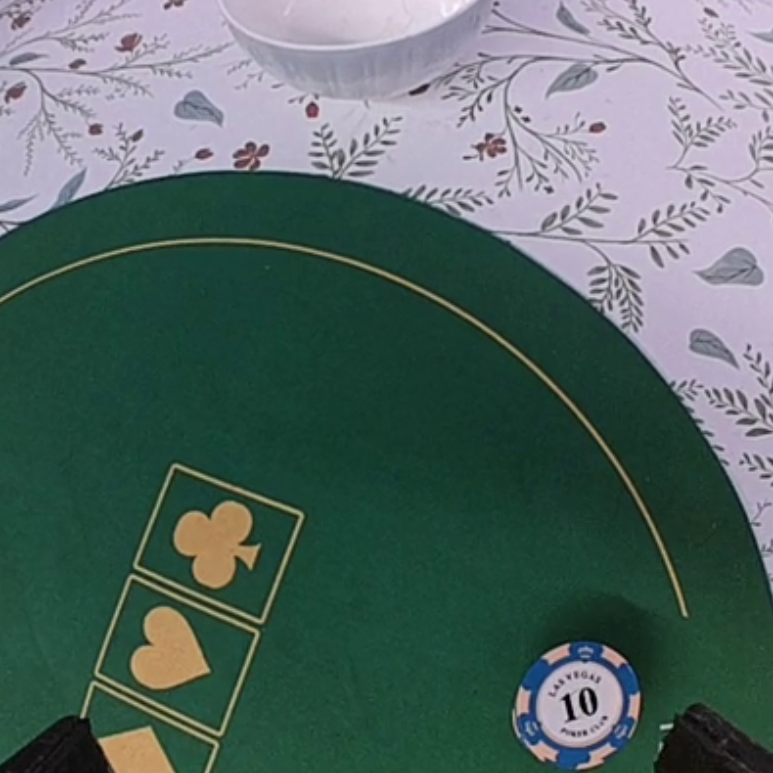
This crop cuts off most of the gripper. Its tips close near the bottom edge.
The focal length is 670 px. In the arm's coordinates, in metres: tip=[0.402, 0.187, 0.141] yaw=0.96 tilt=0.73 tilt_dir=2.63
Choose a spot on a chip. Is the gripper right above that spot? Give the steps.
Chip: pixel (578, 699)
Spot straight below the gripper: (417, 675)
Offset right in the picture: about 0.050 m
Offset up in the picture: about -0.009 m
Picture right, in the arm's axes = (cos(yaw), sin(yaw)) = (cos(0.96), sin(0.96)) = (0.574, 0.819)
Picture up, in the arm's axes = (-sin(yaw), cos(yaw)) = (-0.819, 0.574)
Move = offset right * picture right + offset up * picture up = 0.050 * (0.574, 0.819) + (-0.009) * (-0.819, 0.574) = (0.036, 0.036) m
Target = tip + move = (0.402, 0.187) + (0.036, 0.036) = (0.438, 0.223) m
Distance to move = sqrt(0.036^2 + 0.036^2) = 0.051 m
Lined up (within 0.02 m)? 0.051 >= 0.02, so no
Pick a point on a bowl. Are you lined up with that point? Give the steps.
Bowl: pixel (347, 24)
Spot straight below the gripper: (417, 675)
Offset right in the picture: about -0.018 m
Offset up in the picture: about 0.274 m
Picture right, in the arm's axes = (cos(yaw), sin(yaw)) = (cos(0.96), sin(0.96)) = (0.574, 0.819)
Picture up, in the arm's axes = (-sin(yaw), cos(yaw)) = (-0.819, 0.574)
Move = offset right * picture right + offset up * picture up = -0.018 * (0.574, 0.819) + 0.274 * (-0.819, 0.574) = (-0.235, 0.143) m
Target = tip + move = (0.402, 0.187) + (-0.235, 0.143) = (0.167, 0.330) m
Distance to move = sqrt((-0.235)^2 + 0.143^2) = 0.275 m
Lined up (within 0.02 m)? 0.275 >= 0.02, so no
